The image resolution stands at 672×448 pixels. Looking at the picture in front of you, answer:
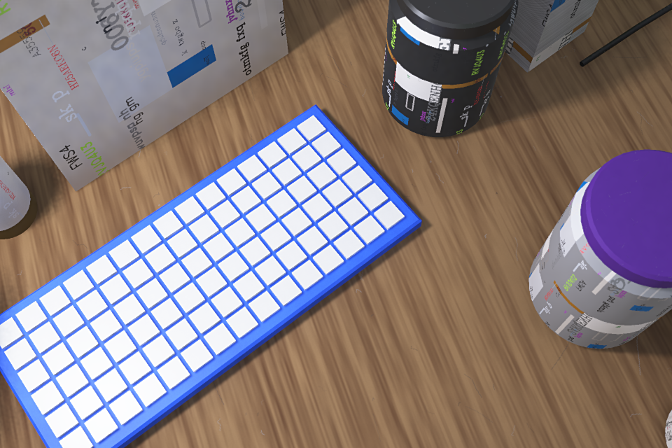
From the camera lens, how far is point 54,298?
0.538 metres

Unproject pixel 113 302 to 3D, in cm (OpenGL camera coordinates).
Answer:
(-15.7, -5.6, -53.6)

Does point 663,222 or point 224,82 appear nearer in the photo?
point 663,222

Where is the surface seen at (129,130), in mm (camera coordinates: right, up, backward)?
(-157, 71, -576)

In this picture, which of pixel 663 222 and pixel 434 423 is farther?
pixel 434 423

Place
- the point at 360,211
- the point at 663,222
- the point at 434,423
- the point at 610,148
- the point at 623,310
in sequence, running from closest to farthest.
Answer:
1. the point at 663,222
2. the point at 623,310
3. the point at 434,423
4. the point at 360,211
5. the point at 610,148

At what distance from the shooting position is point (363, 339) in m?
0.541

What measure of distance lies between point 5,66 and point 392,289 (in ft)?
0.970

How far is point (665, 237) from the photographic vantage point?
42.2cm

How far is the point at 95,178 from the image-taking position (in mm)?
594

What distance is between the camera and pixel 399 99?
57.7 centimetres

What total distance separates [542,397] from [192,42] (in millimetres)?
351

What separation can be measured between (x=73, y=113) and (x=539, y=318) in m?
0.357

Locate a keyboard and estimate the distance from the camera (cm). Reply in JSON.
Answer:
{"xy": [197, 285], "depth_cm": 54.4}

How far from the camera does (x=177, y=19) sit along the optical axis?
1.700 ft

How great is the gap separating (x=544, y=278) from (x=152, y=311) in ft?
0.889

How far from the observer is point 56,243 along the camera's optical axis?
1.882 feet

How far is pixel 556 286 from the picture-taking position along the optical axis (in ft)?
1.612
